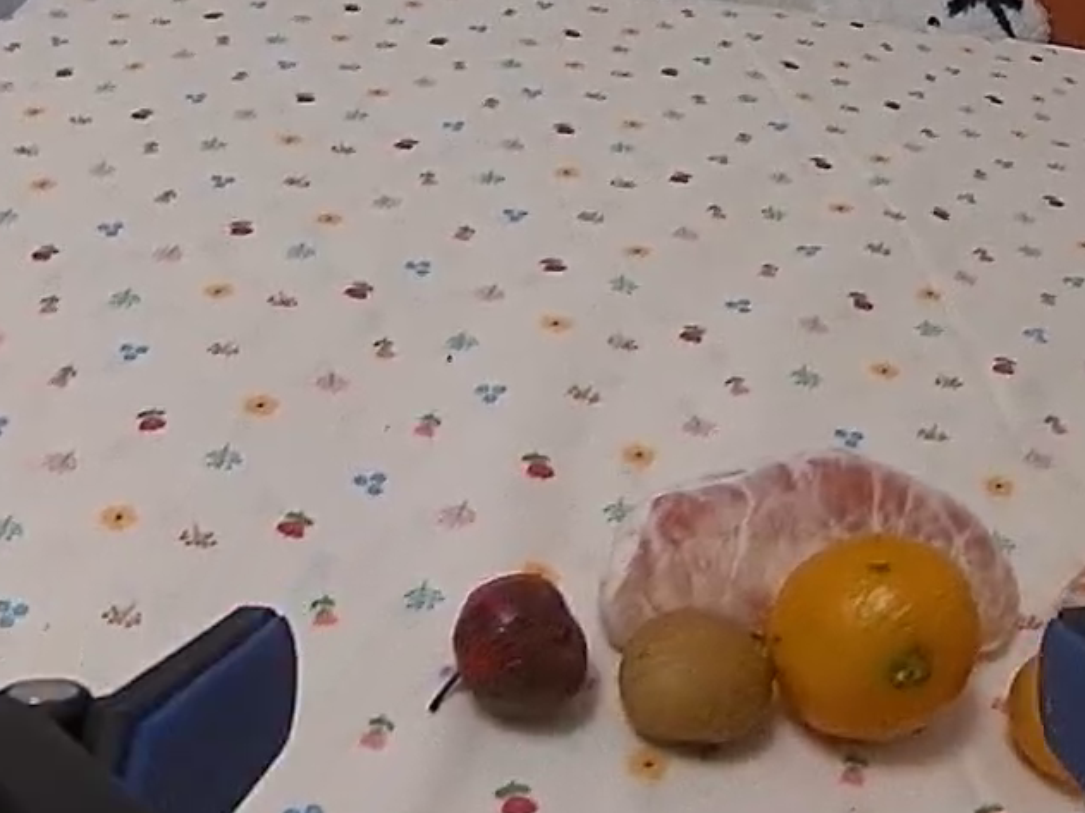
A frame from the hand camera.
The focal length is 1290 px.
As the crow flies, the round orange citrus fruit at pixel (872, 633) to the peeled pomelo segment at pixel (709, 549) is 2 inches.
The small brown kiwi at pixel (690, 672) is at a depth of 9 inches.
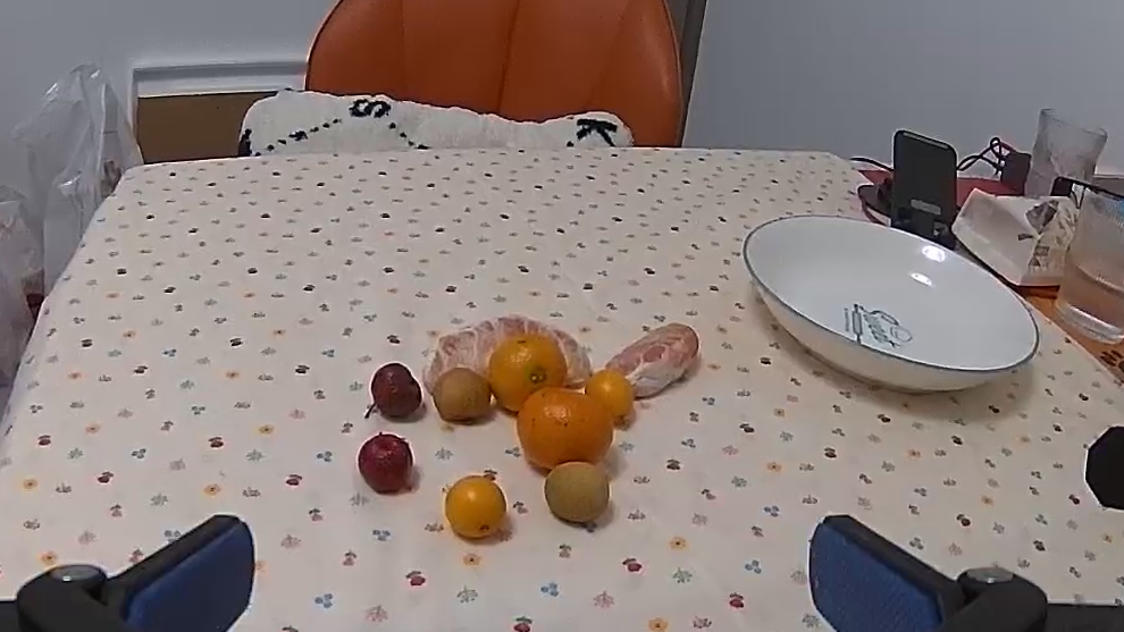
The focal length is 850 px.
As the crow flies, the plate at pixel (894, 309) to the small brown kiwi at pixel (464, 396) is 13 inches.
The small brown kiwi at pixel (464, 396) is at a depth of 16 inches.
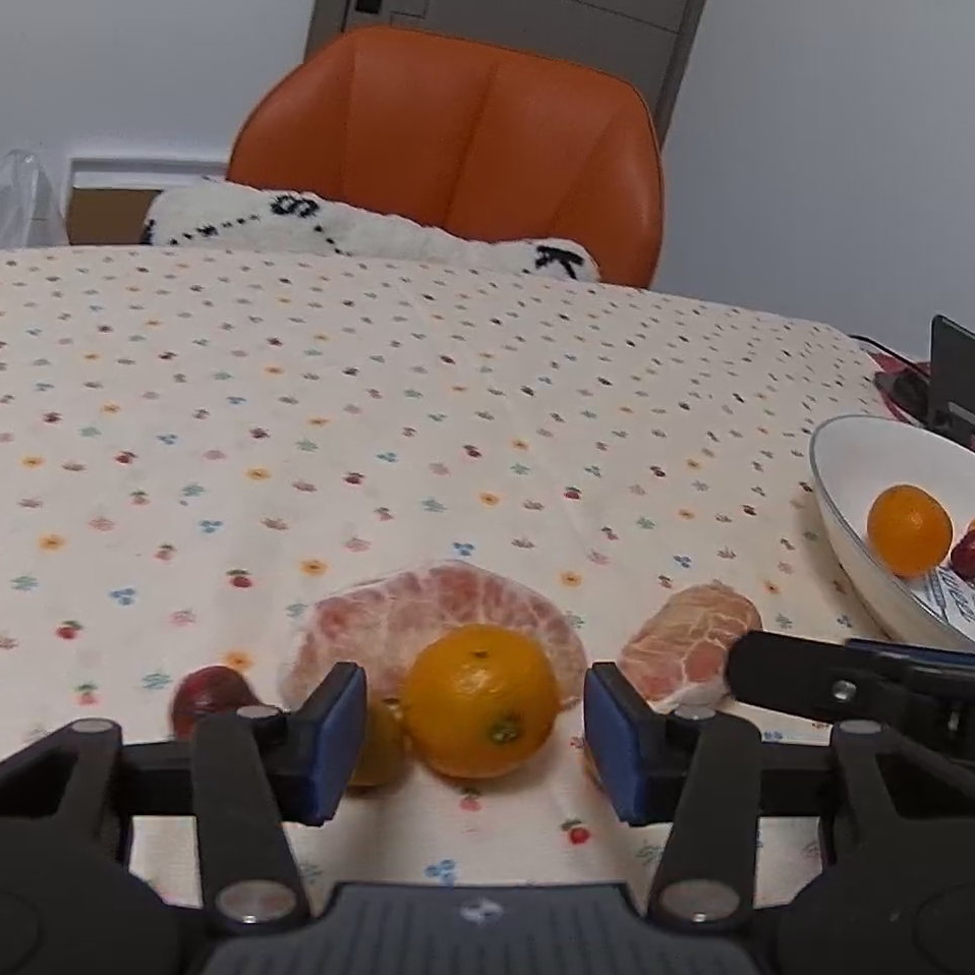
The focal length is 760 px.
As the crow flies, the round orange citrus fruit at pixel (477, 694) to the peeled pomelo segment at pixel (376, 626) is 2 inches.
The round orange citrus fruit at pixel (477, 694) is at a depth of 7 inches.
